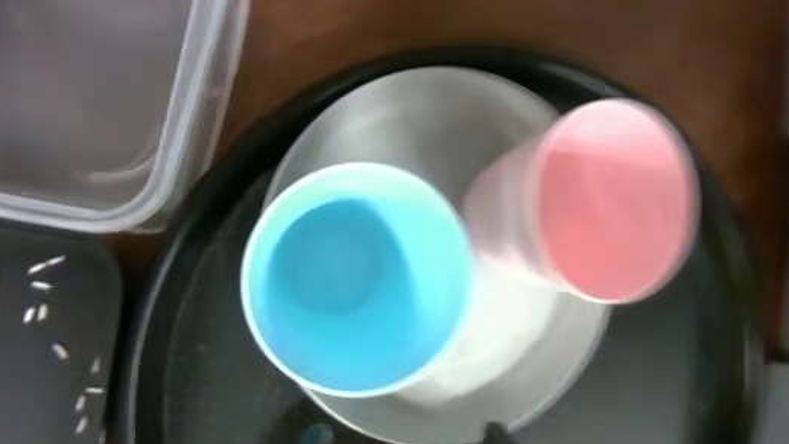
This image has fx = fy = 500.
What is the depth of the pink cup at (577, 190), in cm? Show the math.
True size: about 7.6 cm
Opposite edges: (540, 134), (647, 295)
Size in pixels = sqrt((647 - 540)^2 + (295 - 134)^2) = 193 px
Distance from the camera = focal length * true size / size in pixels = 500 * 7.6 / 193 = 19.7 cm
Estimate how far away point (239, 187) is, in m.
0.226
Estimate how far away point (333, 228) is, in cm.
21.6
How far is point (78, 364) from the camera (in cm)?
22.0
